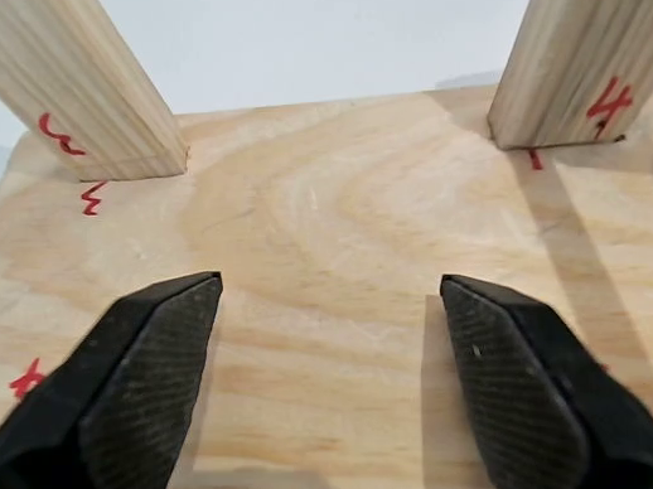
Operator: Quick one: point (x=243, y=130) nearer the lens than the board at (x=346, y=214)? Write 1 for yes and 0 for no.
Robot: 0
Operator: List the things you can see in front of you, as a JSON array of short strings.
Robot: ["plywood board", "left wooden post", "right wooden post", "red handwritten marks", "left black gripper finger", "right black gripper finger"]
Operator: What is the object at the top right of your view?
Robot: It is an upright wooden post with a red mark on its side.
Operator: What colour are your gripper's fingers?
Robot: Black
